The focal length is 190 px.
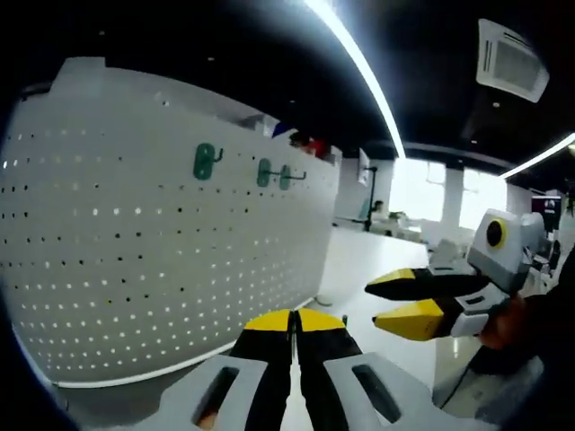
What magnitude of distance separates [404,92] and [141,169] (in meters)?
3.477

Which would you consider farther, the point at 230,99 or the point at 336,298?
the point at 230,99

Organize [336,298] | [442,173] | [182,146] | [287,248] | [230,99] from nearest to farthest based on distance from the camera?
[182,146]
[287,248]
[336,298]
[230,99]
[442,173]

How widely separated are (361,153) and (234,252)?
6.534 ft

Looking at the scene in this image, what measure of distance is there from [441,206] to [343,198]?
282.5 cm

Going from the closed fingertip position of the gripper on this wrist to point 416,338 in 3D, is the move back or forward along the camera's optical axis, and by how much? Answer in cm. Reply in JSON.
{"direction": "back", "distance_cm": 2.9}

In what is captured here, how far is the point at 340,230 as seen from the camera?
180.5cm

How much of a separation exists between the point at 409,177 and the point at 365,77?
368.9 cm

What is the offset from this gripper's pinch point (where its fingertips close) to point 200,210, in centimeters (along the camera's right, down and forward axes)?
(-10.7, -6.1, 9.2)

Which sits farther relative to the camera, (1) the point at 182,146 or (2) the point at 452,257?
(2) the point at 452,257

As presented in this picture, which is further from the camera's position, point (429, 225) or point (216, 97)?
point (429, 225)

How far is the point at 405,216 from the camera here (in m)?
3.350

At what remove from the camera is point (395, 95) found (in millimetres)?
2322

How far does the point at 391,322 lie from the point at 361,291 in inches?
21.16

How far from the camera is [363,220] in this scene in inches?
81.13

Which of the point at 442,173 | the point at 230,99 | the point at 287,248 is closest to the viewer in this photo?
the point at 287,248

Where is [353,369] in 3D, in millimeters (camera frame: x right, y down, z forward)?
(22, 51, 48)

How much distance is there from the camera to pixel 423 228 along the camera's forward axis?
422.1 centimetres

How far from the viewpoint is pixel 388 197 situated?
188.00 inches

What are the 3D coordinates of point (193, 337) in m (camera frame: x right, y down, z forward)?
(-0.148, 0.181, 0.225)

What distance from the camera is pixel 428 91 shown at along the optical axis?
6.132 feet

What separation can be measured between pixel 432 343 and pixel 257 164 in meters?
0.542

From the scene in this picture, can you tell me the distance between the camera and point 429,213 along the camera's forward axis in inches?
163.42

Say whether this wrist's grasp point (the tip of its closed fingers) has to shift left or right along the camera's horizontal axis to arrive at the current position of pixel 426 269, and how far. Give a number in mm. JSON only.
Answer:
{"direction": "right", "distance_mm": 138}

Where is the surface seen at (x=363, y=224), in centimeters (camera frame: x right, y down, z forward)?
(82.3, 5.0, 204.7)

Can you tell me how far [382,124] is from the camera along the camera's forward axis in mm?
3393

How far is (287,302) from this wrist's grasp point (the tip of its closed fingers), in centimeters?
32.0
